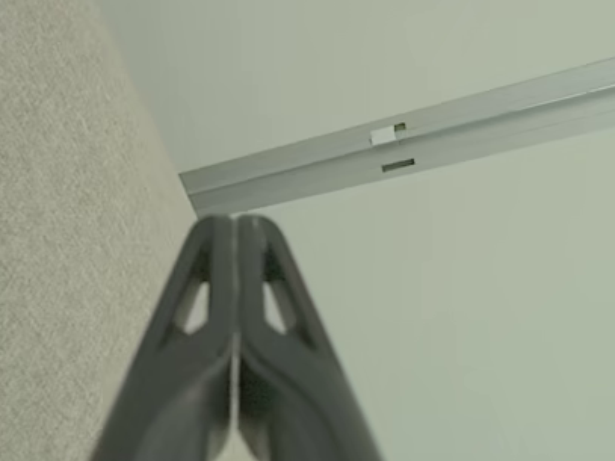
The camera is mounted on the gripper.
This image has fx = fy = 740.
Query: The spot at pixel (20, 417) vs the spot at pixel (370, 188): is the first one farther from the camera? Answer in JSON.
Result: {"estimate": false}
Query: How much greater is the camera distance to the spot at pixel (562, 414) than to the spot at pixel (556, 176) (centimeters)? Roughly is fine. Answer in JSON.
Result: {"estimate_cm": 20}
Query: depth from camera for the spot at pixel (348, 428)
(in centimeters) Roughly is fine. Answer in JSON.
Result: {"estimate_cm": 7}
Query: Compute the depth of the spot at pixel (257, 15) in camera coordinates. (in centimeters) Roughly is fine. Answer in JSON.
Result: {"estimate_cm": 70}
